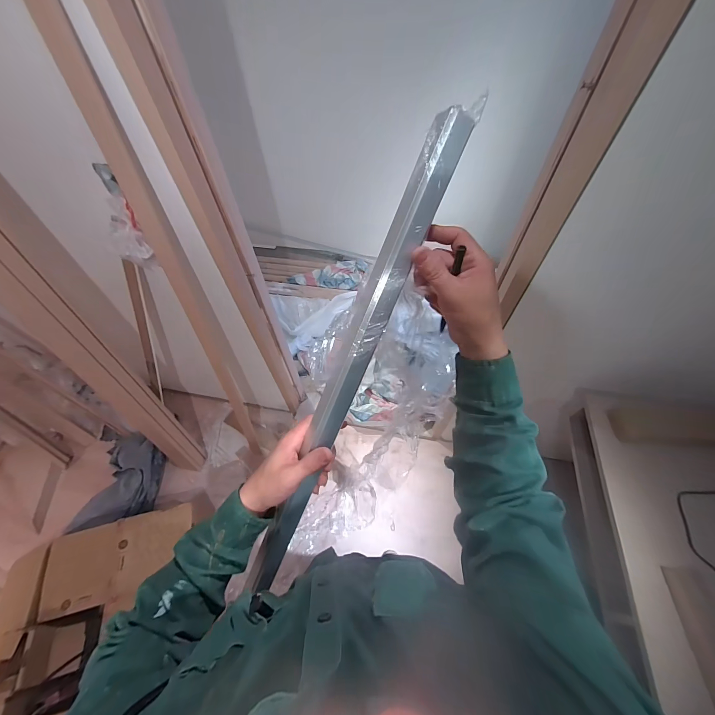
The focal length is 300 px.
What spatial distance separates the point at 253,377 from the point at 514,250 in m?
1.260

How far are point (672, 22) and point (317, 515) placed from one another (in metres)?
1.532

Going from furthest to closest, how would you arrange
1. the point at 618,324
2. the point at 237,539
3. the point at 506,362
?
1. the point at 618,324
2. the point at 237,539
3. the point at 506,362

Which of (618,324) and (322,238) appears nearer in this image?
(618,324)

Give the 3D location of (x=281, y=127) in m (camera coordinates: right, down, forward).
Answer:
(-0.406, -1.224, 1.618)

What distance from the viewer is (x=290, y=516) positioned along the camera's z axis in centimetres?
40.5

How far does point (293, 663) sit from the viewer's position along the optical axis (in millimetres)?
229

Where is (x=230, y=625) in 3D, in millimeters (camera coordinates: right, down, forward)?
(-120, 254, 288)

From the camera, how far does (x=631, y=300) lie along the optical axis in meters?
0.956

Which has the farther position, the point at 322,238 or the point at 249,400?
the point at 322,238

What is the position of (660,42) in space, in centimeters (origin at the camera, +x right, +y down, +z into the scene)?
(36.3, -37.7, 36.3)

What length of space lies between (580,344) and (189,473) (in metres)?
1.702

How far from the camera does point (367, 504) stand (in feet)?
4.312

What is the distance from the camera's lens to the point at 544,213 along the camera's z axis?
56.9cm

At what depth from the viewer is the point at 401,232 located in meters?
0.307

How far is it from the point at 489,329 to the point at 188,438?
54.79 inches

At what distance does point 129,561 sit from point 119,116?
1.249 metres

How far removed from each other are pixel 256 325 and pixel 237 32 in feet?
4.383

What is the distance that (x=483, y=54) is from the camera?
1.243 metres

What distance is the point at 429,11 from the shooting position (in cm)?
122.3

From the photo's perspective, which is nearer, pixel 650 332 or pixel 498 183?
pixel 650 332

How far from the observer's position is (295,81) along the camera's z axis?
4.837 feet

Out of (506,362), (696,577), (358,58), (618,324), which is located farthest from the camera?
(358,58)
